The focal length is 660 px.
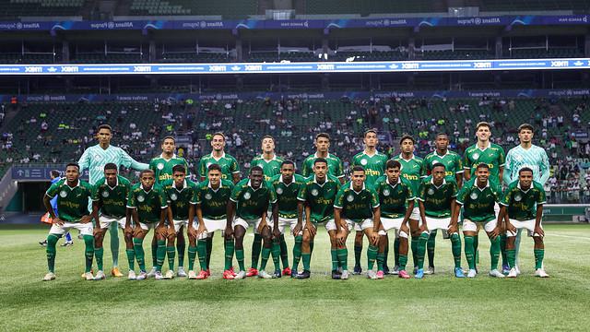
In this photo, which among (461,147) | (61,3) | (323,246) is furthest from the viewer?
(61,3)

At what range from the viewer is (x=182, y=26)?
142ft

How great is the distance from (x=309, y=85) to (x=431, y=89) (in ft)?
27.4

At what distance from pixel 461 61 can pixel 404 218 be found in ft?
109

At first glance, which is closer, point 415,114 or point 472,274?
point 472,274

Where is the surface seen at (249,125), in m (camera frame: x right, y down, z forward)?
(-2.92, -2.57, 42.19)

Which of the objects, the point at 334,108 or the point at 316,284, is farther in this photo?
the point at 334,108

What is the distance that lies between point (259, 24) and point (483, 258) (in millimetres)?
32825

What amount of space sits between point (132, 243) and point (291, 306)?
384 cm

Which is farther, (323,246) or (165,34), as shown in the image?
(165,34)

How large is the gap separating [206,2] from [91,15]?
802cm

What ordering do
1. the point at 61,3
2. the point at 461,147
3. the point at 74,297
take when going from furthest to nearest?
1. the point at 61,3
2. the point at 461,147
3. the point at 74,297

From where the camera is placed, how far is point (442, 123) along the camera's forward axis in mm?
42125

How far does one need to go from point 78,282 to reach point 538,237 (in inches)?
274

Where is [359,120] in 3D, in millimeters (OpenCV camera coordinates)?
(4215, -2960, 42750)

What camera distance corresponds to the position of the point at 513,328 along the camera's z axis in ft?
20.4

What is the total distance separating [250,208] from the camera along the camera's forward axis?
1033 cm

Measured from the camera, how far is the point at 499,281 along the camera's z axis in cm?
938

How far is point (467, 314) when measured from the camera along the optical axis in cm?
698

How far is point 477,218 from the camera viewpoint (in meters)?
10.2

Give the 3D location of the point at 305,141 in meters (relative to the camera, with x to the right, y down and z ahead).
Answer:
(0.65, -1.51, 40.72)

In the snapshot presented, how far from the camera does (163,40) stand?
4544 centimetres

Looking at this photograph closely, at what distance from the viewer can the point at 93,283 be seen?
32.1 ft
